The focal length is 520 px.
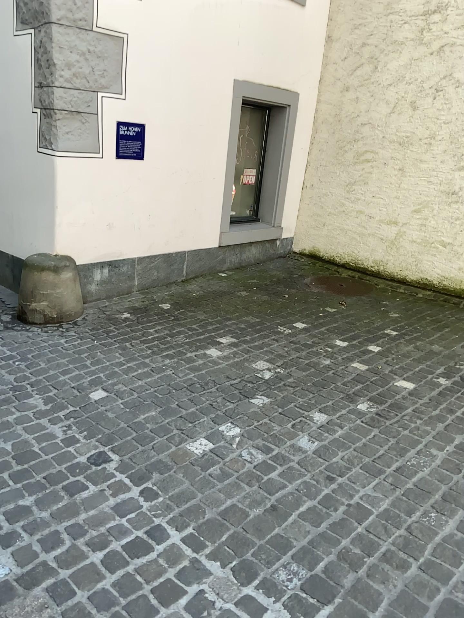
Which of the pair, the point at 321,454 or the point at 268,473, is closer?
the point at 268,473

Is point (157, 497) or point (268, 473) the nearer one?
point (157, 497)

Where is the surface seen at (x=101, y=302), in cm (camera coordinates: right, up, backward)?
(-109, 5, -427)

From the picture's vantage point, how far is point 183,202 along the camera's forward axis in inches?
186

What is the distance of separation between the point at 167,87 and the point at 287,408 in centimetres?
288

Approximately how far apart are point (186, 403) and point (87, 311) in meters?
1.66

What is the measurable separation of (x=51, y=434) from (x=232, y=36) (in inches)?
155

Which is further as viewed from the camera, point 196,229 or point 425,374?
point 196,229

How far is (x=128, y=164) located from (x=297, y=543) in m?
3.23

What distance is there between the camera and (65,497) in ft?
6.64

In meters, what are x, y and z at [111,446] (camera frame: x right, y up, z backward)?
(-0.56, -0.64, -2.37)

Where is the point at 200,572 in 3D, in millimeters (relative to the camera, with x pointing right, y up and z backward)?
(-108, -880, -1710)

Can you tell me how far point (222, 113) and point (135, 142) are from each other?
1.11 m

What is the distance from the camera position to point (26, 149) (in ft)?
13.8

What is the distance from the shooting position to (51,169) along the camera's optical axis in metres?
3.76

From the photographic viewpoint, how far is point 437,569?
69.3 inches

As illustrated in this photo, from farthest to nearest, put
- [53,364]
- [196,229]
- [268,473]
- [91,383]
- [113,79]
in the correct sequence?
1. [196,229]
2. [113,79]
3. [53,364]
4. [91,383]
5. [268,473]

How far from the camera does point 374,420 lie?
2.67 metres

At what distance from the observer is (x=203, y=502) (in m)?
2.04

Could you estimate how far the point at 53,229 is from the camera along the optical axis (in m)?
3.83

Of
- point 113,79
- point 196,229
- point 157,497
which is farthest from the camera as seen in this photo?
point 196,229

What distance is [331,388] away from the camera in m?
3.00

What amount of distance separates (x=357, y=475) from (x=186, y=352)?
1.53 metres
